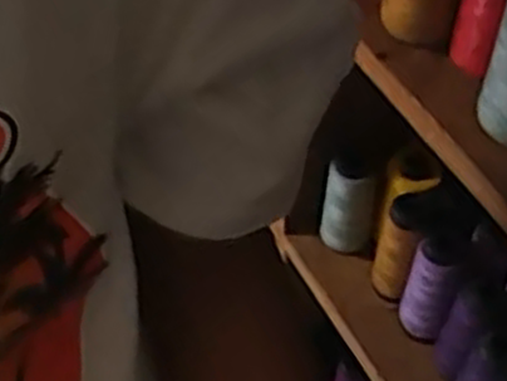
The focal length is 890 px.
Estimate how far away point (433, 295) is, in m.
0.73
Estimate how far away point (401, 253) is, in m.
0.75
